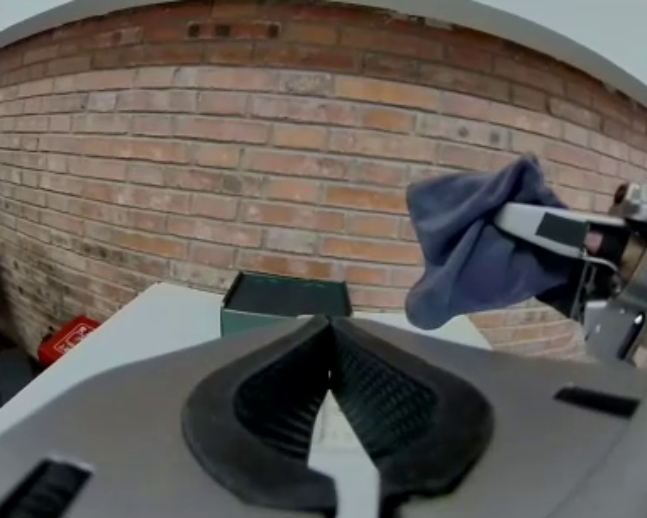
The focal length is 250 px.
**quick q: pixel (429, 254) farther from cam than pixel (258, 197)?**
nope

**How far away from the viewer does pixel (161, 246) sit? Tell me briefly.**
Maybe 59.5cm.

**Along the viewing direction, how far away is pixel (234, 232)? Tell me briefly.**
It's roughly 57.4cm from the lens.

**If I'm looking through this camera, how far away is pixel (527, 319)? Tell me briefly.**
67.3cm, roughly.

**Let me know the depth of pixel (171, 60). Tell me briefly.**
That's 42.3cm.

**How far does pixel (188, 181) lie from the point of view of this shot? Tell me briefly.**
Looks like 53.2cm.

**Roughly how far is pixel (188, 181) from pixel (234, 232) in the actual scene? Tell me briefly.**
16.0cm

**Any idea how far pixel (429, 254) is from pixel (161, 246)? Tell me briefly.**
roughly 62.3cm

